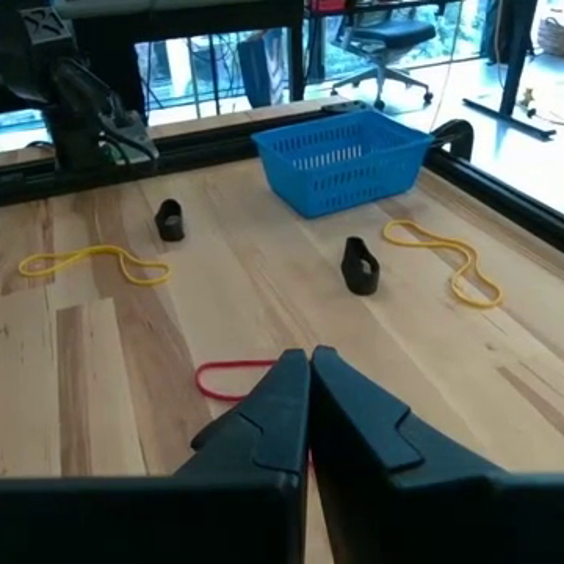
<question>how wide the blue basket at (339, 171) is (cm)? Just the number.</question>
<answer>16.5</answer>
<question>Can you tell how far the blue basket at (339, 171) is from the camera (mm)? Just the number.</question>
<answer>467</answer>
